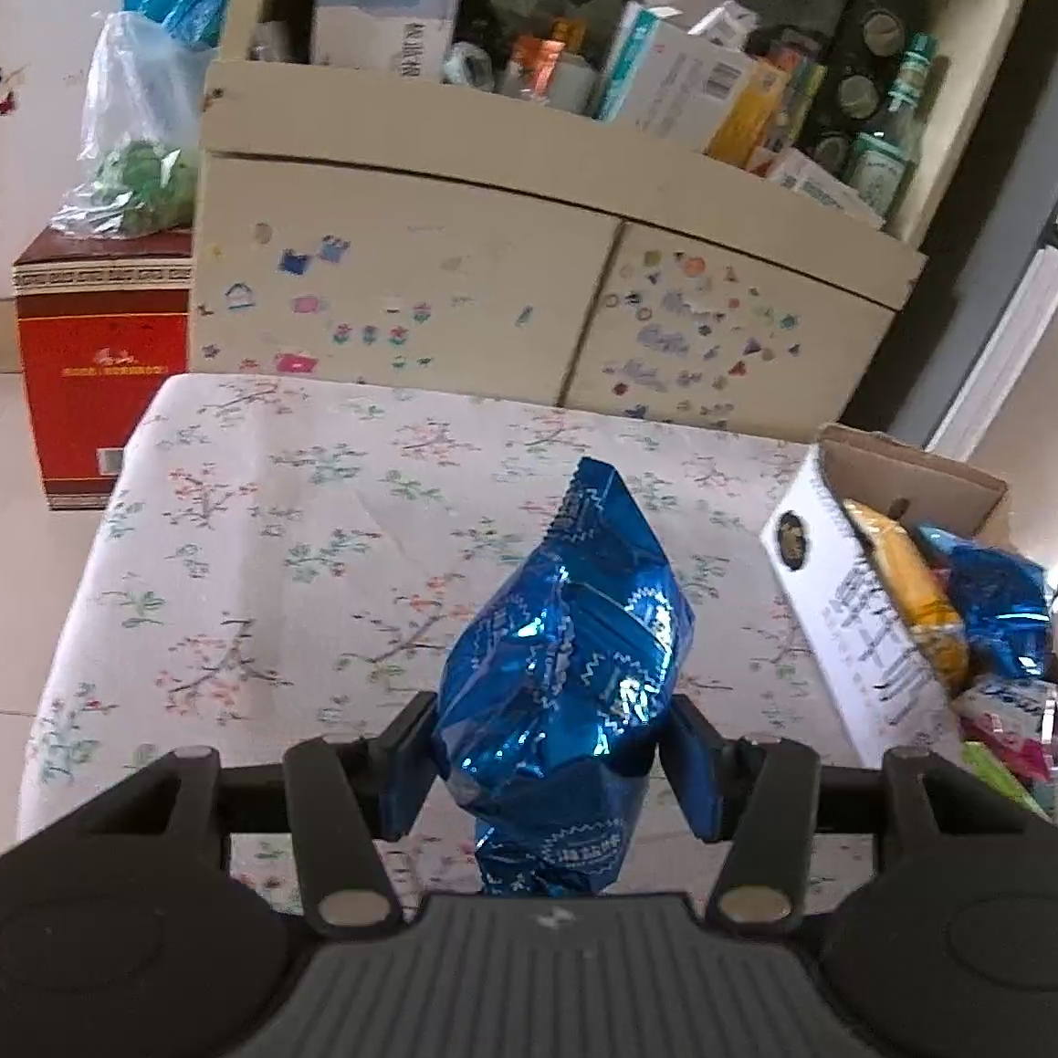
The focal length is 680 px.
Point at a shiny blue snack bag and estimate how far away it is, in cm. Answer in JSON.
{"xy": [568, 656], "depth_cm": 11.9}
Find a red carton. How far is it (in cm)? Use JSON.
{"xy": [102, 364], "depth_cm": 52.8}
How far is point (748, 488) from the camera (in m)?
0.478
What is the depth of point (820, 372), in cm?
53.0
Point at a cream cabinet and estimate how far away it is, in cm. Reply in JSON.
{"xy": [554, 300], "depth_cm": 43.6}
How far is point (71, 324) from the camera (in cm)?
48.9
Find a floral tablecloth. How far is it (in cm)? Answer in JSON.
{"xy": [308, 529], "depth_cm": 31.9}
